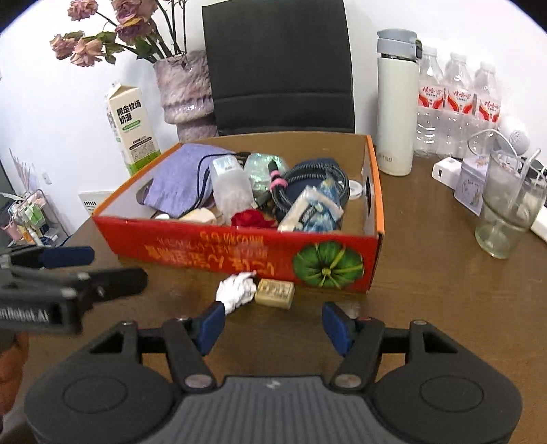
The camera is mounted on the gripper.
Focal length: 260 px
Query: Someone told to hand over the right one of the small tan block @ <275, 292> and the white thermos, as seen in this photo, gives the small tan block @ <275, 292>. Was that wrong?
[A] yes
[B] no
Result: A
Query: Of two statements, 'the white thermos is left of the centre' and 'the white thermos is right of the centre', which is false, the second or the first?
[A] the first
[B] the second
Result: A
